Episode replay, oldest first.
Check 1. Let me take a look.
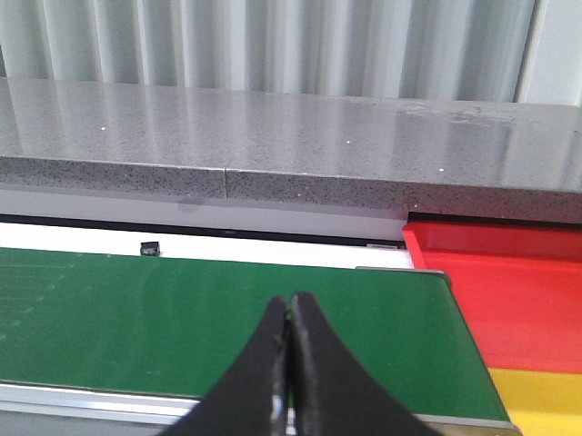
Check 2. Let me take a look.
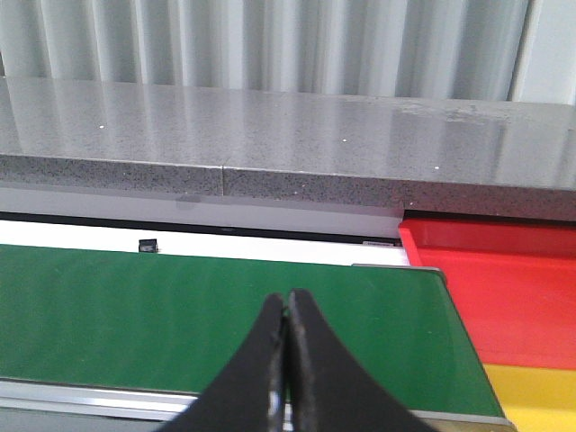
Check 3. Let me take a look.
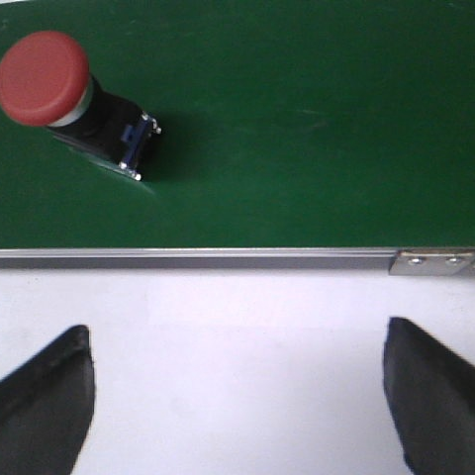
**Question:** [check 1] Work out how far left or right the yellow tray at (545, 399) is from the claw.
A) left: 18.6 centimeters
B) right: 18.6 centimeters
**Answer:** B

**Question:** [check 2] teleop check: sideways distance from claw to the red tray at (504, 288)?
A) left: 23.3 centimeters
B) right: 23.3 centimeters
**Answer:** B

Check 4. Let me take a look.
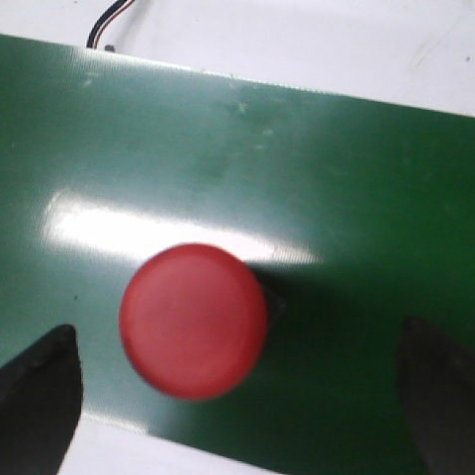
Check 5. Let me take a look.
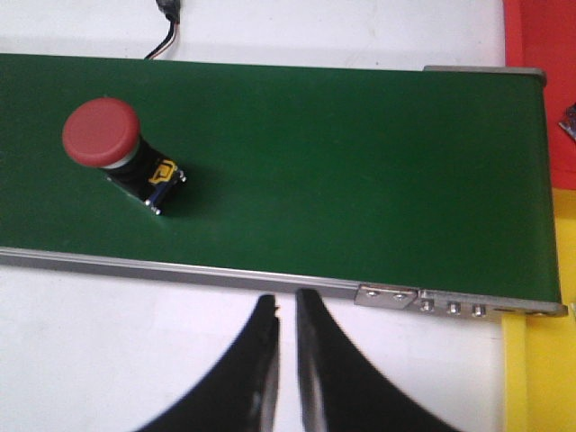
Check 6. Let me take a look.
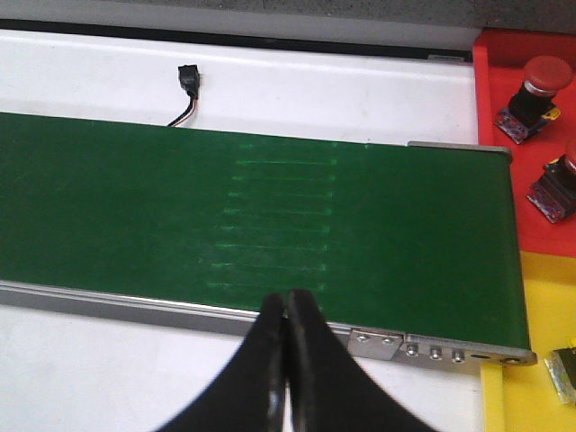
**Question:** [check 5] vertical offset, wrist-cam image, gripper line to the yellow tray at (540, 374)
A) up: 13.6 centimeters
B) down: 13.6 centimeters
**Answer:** B

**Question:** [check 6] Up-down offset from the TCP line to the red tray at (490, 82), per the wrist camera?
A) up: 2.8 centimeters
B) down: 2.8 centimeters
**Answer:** A

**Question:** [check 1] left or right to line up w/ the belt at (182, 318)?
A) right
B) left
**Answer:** B

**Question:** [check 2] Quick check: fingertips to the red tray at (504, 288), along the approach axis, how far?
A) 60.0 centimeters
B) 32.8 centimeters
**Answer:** B

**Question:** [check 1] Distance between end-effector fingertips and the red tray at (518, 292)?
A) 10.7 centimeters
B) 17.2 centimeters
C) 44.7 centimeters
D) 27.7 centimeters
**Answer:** C

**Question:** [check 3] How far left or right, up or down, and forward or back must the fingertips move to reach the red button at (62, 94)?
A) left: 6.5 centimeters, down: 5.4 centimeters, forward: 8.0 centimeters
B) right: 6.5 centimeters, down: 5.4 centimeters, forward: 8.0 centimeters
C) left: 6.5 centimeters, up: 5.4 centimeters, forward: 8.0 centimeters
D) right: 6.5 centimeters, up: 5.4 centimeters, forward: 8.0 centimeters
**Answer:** C

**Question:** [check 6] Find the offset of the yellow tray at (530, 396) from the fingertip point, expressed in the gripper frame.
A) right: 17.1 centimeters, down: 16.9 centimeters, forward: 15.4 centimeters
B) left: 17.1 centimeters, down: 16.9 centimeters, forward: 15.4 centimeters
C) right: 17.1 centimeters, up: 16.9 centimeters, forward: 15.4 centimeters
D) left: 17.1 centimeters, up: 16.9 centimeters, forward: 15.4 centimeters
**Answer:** A

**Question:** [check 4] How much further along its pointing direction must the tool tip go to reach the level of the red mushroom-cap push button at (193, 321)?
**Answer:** 0.6 centimeters

